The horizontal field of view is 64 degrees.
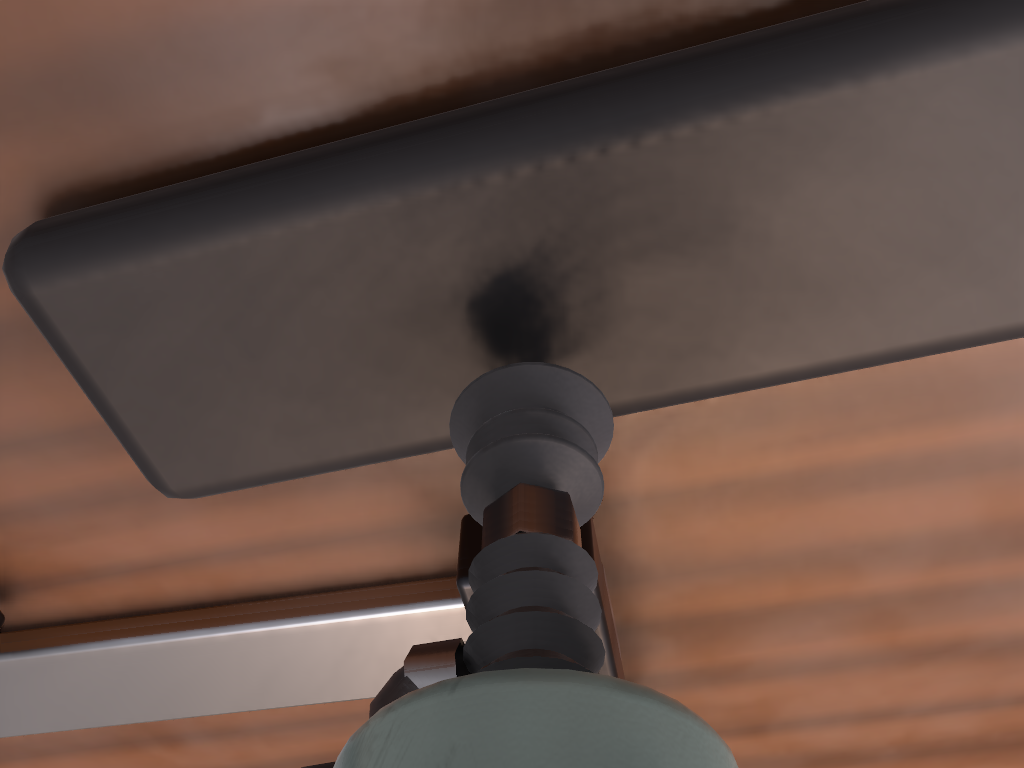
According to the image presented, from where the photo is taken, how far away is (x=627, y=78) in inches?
4.54

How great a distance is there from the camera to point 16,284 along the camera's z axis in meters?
0.131

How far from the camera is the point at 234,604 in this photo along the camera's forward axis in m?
0.203

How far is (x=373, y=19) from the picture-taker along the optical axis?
0.402ft

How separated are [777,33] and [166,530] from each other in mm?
162

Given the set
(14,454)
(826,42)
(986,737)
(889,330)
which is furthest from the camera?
(986,737)

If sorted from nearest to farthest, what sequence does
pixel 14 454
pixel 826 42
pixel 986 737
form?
1. pixel 826 42
2. pixel 14 454
3. pixel 986 737

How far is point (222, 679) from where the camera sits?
0.208m

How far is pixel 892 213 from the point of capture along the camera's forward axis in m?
0.121

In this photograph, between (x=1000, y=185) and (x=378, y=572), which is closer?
(x=1000, y=185)

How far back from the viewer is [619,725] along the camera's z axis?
6.6cm

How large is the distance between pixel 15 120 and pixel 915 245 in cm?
14.3

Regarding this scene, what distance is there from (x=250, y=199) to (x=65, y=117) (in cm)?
3.7

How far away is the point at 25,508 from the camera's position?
0.185 m

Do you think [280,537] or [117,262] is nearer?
[117,262]

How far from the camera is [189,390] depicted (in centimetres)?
14.2

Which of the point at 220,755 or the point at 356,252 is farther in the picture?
the point at 220,755

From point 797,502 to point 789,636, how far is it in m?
0.048

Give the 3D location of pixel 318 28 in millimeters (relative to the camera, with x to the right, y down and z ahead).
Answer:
(-29, -54, 123)

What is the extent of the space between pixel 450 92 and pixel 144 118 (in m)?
0.050

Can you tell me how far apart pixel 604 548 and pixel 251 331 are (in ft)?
0.320

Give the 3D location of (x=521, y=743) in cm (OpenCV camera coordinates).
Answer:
(0.1, 2.8, 6.4)

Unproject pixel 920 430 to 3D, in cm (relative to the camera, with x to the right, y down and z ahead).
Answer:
(8.4, 1.0, 16.8)
